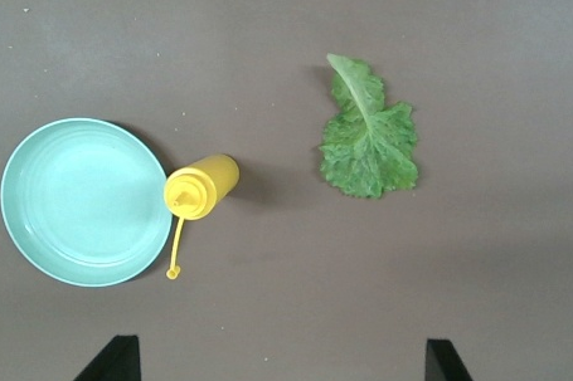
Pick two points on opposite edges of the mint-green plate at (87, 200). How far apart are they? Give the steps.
True size ≈ 19.8 cm
Edges: (72, 119), (97, 287)
Size in pixels = √((97 - 72)² + (287 - 119)²) = 170 px
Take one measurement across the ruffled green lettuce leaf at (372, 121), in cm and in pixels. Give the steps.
True size ≈ 14.1 cm
Edges: (365, 198), (377, 75)
Size in pixels = √((377 - 365)² + (198 - 75)²) = 124 px
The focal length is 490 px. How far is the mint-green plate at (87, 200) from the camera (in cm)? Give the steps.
Distance from the camera = focal length × true size / size in pixels = 490 × 19.8 / 170 = 57.1 cm
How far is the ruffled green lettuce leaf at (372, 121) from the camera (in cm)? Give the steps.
Distance from the camera = focal length × true size / size in pixels = 490 × 14.1 / 124 = 55.7 cm
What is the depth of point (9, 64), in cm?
55.6
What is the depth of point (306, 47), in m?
0.551
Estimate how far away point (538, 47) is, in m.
0.547
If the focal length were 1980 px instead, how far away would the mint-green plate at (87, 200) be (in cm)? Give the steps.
Distance from the camera = focal length × true size / size in pixels = 1980 × 19.8 / 170 = 230.6 cm
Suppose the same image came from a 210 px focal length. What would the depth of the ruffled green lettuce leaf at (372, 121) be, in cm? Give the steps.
Distance from the camera = focal length × true size / size in pixels = 210 × 14.1 / 124 = 23.9 cm
